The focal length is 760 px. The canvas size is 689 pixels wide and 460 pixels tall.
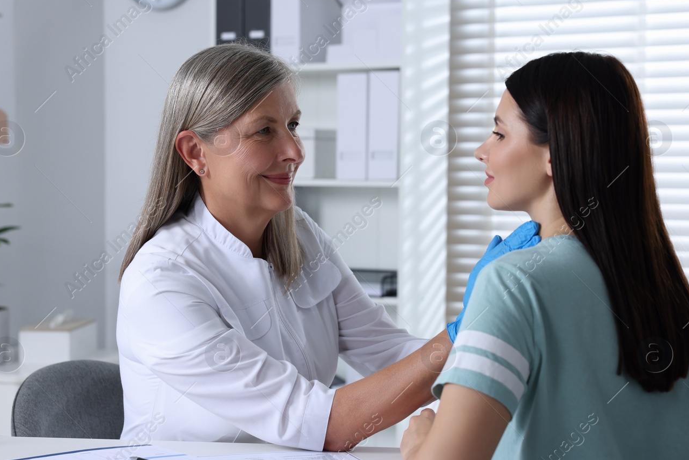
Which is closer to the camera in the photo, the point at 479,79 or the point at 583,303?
the point at 583,303

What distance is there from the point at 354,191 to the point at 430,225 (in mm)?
391

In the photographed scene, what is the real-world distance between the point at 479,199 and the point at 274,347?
151 cm

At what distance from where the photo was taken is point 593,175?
0.98m

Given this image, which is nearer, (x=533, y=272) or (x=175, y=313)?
(x=533, y=272)

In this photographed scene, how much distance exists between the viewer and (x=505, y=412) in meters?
0.89

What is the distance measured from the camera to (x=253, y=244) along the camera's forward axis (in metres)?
1.62

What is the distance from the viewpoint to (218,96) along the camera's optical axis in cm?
148

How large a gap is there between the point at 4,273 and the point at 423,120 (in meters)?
1.68

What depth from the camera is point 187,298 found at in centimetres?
132

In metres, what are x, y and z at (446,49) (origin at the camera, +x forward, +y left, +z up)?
(2.69, -0.36, 0.64)

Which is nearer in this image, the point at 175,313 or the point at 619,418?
the point at 619,418

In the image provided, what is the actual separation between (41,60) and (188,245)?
75.4 inches

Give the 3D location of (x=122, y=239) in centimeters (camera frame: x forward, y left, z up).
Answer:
(331, 98, -4)

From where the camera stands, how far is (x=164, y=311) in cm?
131

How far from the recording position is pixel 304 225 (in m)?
1.78

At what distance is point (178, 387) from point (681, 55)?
6.75 feet

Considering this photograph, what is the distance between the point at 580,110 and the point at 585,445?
16.7 inches

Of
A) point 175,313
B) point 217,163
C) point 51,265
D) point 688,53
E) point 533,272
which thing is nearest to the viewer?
point 533,272

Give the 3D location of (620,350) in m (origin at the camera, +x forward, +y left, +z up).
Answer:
(0.94, -0.34, -0.15)

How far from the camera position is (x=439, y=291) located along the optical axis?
2703mm

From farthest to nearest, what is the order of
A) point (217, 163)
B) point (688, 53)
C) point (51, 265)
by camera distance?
point (51, 265) > point (688, 53) > point (217, 163)

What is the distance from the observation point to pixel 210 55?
4.99ft
